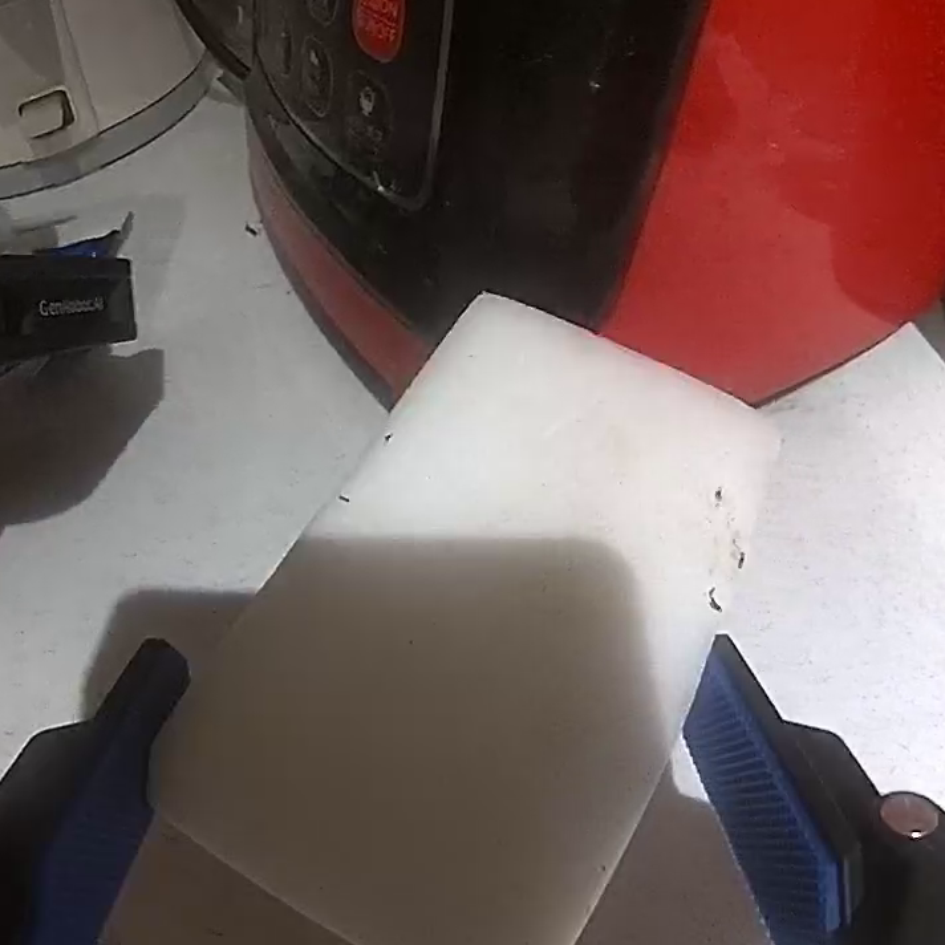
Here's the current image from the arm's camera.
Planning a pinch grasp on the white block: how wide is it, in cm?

5.8

